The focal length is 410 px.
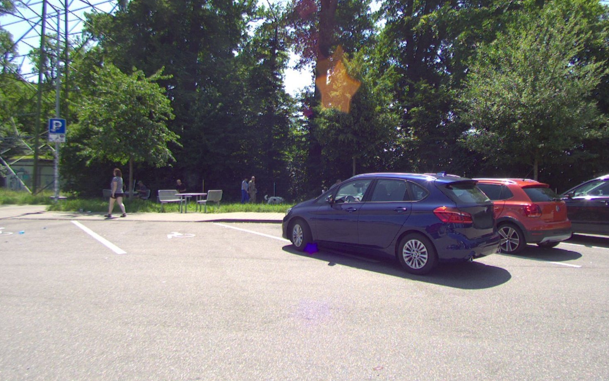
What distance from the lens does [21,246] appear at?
859 centimetres

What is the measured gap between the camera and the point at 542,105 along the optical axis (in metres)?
15.4

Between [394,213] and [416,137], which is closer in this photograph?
[394,213]

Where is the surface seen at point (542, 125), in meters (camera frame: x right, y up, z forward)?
(10.12, 2.67, 17.44)

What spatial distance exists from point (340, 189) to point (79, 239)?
20.2 ft

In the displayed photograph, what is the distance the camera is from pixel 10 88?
169 ft

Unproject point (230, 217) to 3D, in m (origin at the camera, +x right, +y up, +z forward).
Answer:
(-2.38, -0.85, 13.35)

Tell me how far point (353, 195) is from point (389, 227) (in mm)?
1423

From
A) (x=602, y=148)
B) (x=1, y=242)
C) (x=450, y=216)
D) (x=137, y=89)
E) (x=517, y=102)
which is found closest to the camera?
(x=450, y=216)

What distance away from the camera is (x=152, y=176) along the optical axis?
97.2 ft

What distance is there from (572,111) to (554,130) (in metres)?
0.92

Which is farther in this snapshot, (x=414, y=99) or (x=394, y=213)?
(x=414, y=99)

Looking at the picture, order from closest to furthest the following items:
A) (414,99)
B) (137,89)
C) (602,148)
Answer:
(137,89), (602,148), (414,99)

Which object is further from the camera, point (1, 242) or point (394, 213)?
point (1, 242)

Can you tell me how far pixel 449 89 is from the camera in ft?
85.9

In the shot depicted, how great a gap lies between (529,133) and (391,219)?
1348cm

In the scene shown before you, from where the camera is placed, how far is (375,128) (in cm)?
1799

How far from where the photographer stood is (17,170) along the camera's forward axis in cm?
3791

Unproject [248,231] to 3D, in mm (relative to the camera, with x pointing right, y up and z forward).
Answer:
(-1494, -1041, 11107)

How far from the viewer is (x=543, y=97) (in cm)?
1582

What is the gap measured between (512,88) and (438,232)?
44.2 ft

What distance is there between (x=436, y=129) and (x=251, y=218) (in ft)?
51.4

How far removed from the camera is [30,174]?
32294 mm
